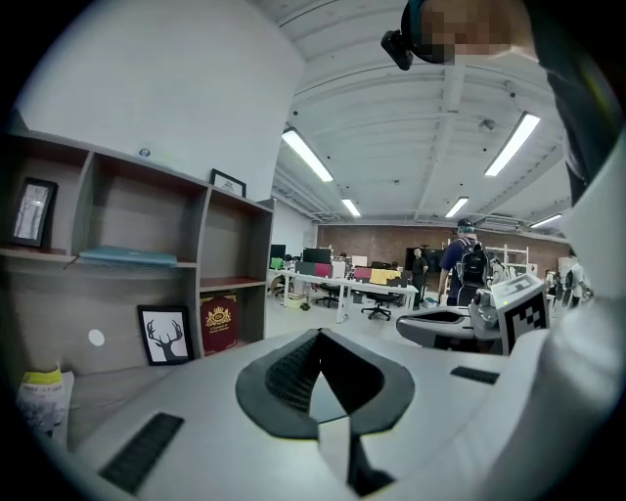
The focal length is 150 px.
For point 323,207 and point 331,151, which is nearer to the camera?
point 331,151

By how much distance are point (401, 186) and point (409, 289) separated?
7.319 ft

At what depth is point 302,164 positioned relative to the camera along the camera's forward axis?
258.1cm

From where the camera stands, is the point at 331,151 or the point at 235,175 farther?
the point at 331,151

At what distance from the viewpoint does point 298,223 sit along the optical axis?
5074 millimetres

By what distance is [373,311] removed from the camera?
313.1cm

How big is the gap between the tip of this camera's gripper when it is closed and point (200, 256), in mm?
379

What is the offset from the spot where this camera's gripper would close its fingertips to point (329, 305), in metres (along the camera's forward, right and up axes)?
(3.233, 0.304, -1.159)

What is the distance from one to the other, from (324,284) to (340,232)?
2395 mm

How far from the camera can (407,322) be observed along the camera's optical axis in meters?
0.17

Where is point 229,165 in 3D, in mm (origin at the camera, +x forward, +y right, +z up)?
(480, -338, 346)

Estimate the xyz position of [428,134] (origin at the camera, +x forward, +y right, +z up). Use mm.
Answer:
(1368, 1523, 1614)

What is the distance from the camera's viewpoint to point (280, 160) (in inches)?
97.84

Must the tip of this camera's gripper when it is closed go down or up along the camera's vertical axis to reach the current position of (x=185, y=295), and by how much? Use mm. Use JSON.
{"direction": "down", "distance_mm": 73}

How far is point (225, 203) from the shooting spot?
44.3 cm

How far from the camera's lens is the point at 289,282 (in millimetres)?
3086

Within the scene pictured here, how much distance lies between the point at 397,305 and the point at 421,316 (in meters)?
4.24

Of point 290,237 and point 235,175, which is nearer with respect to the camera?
point 235,175

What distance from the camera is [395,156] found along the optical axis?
1983 mm

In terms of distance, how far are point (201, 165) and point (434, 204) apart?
4.59m

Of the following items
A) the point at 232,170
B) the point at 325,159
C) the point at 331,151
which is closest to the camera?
the point at 232,170

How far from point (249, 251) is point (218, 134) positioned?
0.49m

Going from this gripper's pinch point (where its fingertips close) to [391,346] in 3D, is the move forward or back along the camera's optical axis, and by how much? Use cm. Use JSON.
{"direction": "back", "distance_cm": 3.8}

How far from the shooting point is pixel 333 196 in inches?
149.91

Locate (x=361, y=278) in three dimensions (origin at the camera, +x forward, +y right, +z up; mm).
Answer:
(2343, 746, -399)

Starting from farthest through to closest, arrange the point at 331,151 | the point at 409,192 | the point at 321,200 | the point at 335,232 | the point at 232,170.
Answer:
1. the point at 335,232
2. the point at 321,200
3. the point at 409,192
4. the point at 331,151
5. the point at 232,170

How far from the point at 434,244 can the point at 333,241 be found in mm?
3484
